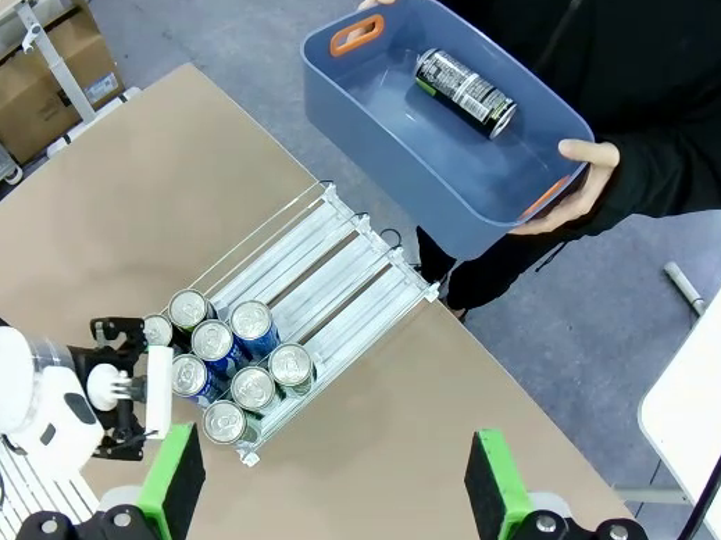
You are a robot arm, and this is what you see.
Question: From the camera, how far is the blue bin @ <446, 136>?
[a] 35.1 inches [b] 22.8 inches
Answer: [b] 22.8 inches

Question: Which object, point <154, 250> or the black can @ <466, 90>, has more distance to the camera?
[a] point <154, 250> [b] the black can @ <466, 90>
Answer: [a] point <154, 250>

Question: How far does point <554, 103> lie from the point of view of this shot?
[a] 20.2 inches [b] 32.4 inches
Answer: [a] 20.2 inches

Question: Straight-line distance, the dispenser @ <342, 267> to point <410, 222>?
[a] 14.8 inches [b] 25.1 inches [c] 42.5 inches
Answer: [c] 42.5 inches

Question: What's the distance from my viewpoint to point <347, 226>?
[a] 31.2 inches [b] 63.3 inches [c] 128.3 inches
Answer: [a] 31.2 inches

Question: depth from camera for the dispenser @ <342, 267>
[a] 16.1 inches [b] 30.3 inches
Answer: [b] 30.3 inches

Question: If I'm looking through this camera, how far away is point <542, 135>?
[a] 21.8 inches [b] 15.3 inches [c] 10.7 inches [d] 31.1 inches
Answer: [a] 21.8 inches

Question: Give an estimate of the distance between the blue bin @ <446, 136> and the black can @ <466, 90>.
[a] 3.9 inches [b] 2.5 inches
Answer: [b] 2.5 inches

